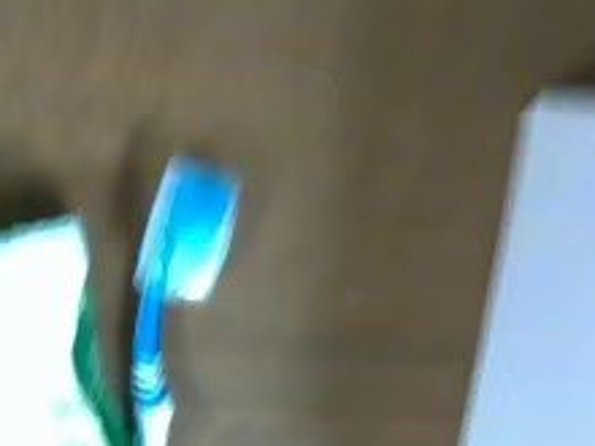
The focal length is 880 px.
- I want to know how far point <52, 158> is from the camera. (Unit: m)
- Close to 0.255 meters.
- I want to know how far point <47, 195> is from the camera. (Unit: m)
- Close to 0.257 meters.
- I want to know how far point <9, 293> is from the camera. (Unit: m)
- Close to 0.230 meters.
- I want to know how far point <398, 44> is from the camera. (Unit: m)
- Close to 0.265 meters.
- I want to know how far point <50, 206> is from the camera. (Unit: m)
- Close to 0.258 meters.
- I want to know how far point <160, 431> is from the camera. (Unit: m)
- Close to 0.267 meters.
